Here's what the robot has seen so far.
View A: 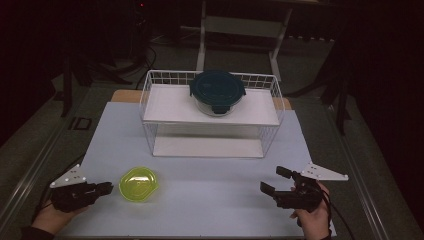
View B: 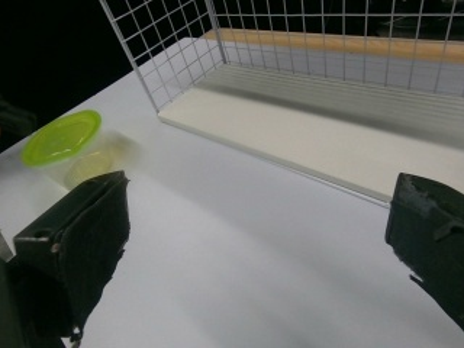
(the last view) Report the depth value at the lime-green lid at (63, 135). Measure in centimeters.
39.2 centimetres.

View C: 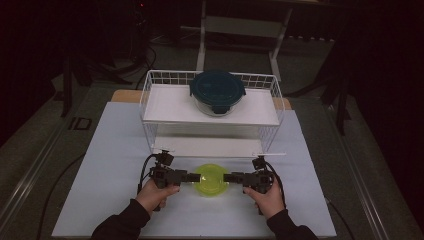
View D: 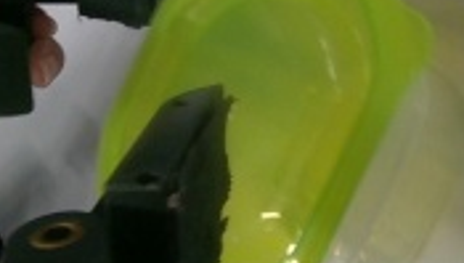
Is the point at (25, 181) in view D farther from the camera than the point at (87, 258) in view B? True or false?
True.

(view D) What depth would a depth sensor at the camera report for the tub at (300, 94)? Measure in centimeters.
13.5 centimetres.

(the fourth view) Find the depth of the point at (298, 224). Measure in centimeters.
12.3 centimetres.

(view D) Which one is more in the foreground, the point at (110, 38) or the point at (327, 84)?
The point at (327, 84).

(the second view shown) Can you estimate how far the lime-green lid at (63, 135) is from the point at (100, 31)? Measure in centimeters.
82.1 centimetres.

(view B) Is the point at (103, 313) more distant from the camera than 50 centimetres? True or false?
False.

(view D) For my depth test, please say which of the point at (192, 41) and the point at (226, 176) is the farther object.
The point at (192, 41).

